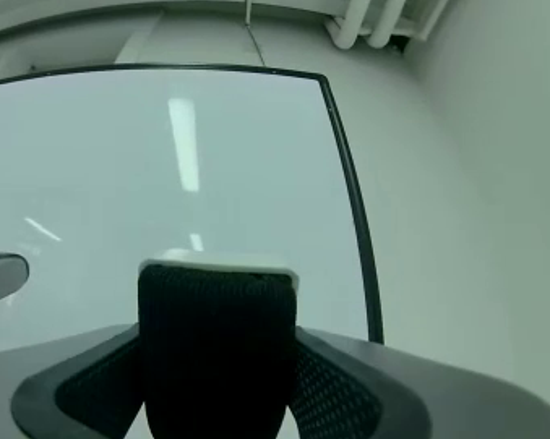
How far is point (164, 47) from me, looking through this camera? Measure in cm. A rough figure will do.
90 cm.
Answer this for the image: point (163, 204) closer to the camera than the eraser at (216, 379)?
No
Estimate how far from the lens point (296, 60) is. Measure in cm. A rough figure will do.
Estimated at 103 cm.
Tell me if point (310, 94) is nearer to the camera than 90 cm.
Yes
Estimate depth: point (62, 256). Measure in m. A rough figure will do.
Roughly 0.22 m.
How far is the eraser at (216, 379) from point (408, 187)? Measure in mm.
912 mm
